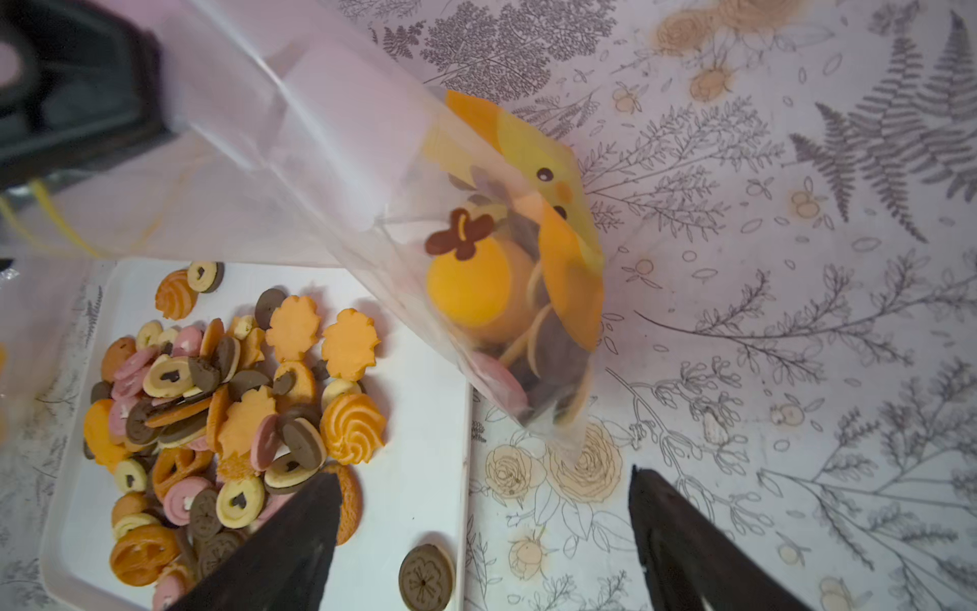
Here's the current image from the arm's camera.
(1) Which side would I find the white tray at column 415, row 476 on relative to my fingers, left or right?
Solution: left
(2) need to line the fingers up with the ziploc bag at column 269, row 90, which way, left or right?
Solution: left
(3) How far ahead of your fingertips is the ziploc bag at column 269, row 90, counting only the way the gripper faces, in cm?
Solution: 1.1 centimeters
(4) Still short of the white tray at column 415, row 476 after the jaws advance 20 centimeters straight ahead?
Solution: no
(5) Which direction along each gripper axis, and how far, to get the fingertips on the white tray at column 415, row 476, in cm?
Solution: 4.2 centimeters to the left, then 9.4 centimeters down, then 7.8 centimeters forward
